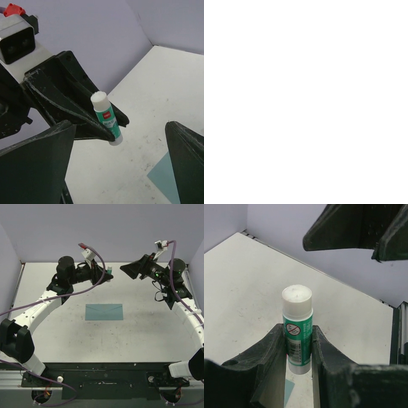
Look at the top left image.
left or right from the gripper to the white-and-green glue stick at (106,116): Left
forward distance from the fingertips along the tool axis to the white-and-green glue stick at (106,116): 3.6cm
